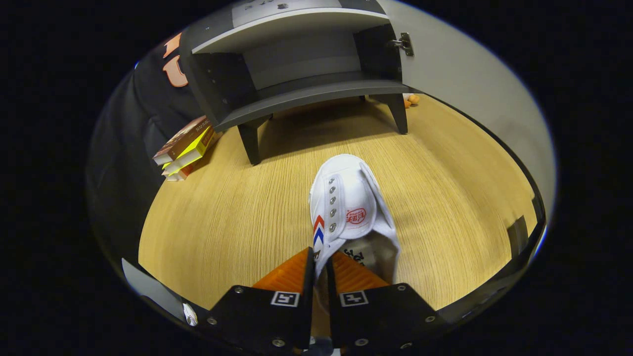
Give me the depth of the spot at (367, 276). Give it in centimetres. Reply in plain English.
Roughly 9.2 cm.
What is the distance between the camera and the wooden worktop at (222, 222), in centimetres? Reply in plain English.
25.4 cm.
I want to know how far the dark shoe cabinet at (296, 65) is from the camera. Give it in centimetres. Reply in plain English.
That's 39.3 cm.
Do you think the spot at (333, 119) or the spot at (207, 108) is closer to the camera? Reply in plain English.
That's the spot at (207, 108).
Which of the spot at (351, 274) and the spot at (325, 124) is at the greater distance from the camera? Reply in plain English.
The spot at (325, 124) is the more distant one.
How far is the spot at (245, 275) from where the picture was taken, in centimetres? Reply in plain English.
Estimated at 18.3 cm.
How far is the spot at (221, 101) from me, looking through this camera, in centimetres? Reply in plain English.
Roughly 24.0 cm from the viewpoint.
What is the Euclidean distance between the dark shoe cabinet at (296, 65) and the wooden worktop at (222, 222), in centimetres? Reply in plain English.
approx 56.4 cm
